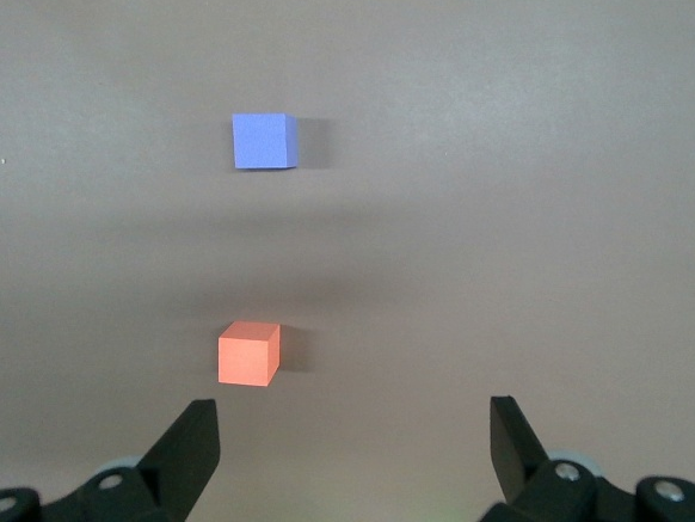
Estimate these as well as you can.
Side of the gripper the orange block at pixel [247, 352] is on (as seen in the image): left
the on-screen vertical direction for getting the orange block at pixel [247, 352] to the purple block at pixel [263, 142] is up
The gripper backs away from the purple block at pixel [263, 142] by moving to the right.
